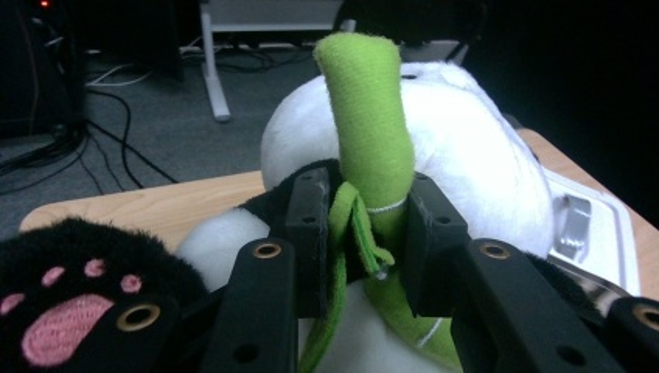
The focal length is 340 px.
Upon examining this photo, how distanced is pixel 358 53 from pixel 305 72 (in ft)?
6.372

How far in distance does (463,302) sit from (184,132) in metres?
1.503

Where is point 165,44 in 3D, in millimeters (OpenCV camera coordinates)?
(-656, -574, 1352)

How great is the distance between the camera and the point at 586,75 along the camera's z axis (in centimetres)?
111.6

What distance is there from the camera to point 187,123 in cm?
145.9

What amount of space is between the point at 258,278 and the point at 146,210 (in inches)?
15.14

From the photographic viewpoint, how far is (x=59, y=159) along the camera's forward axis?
1.219 meters

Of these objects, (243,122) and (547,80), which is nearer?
(547,80)

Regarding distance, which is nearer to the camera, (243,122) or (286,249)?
(286,249)

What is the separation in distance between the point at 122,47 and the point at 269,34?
793 mm

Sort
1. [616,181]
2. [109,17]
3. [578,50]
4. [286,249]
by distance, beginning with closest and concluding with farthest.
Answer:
[286,249] < [616,181] < [578,50] < [109,17]

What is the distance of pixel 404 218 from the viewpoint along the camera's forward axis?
3.55 inches

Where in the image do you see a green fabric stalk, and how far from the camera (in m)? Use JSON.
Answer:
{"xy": [366, 131], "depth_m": 0.083}

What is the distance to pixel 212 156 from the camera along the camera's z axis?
1341 millimetres

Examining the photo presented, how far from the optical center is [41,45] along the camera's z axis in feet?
3.453

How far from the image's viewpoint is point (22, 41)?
1.004 meters

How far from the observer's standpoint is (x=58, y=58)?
1349 millimetres

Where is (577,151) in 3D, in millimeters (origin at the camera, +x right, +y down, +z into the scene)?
(872, -121, 1165)
